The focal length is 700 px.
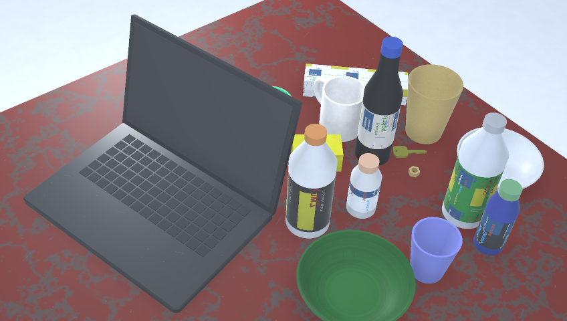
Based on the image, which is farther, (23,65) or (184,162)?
(23,65)

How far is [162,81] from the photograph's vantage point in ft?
3.632

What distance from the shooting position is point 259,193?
1073 millimetres

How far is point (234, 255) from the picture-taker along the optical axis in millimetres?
1026

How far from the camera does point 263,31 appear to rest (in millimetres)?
1409

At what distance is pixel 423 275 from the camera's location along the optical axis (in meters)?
0.998

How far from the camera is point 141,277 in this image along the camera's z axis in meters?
0.990

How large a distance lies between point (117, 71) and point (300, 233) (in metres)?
0.504

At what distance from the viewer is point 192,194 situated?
1096 mm

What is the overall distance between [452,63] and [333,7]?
1515 millimetres

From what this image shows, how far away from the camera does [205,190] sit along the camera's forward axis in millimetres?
1102

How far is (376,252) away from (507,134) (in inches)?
13.34

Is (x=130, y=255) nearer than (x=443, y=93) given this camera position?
Yes

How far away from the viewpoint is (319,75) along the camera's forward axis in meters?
1.263

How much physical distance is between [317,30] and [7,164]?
64.3 cm

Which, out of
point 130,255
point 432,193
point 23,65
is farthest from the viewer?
point 23,65

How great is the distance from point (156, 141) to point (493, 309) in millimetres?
588

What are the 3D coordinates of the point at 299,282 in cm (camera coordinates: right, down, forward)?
(2.1, 16.6, 95.8)

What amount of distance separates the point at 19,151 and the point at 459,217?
0.718m

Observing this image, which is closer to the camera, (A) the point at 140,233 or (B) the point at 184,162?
(A) the point at 140,233

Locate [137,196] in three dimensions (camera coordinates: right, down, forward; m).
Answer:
(-0.226, 0.056, 1.088)

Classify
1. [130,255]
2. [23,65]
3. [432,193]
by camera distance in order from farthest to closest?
[23,65]
[432,193]
[130,255]

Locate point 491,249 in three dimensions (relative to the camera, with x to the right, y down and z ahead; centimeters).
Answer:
(30.8, 13.2, 104.1)
